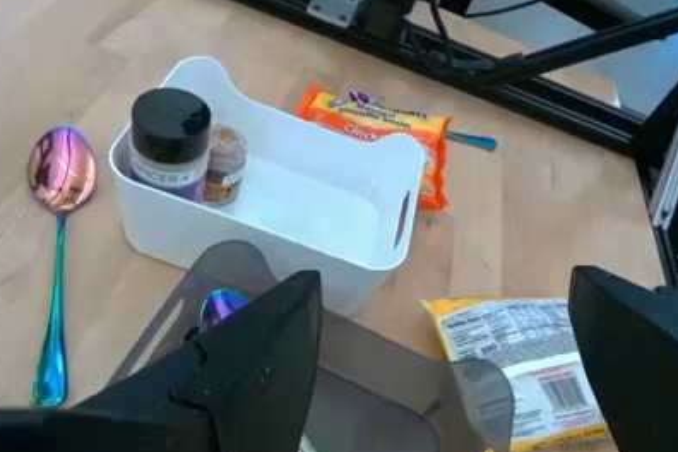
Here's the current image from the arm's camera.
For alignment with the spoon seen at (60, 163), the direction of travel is left.
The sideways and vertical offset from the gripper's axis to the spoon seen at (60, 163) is 23.9 centimetres left and 5.9 centimetres down.
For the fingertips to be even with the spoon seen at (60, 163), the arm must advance 26.8 centimetres.
